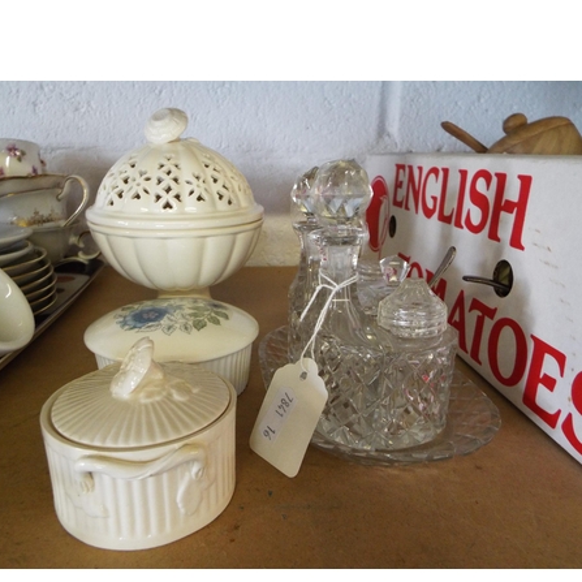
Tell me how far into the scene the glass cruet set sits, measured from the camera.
15.6 in
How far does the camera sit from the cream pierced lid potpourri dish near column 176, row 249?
18.4 in
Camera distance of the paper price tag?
14.9 in
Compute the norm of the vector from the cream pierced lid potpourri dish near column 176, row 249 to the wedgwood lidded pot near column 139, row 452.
7.2 in
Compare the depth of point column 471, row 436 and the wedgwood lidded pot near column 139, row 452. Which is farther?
point column 471, row 436
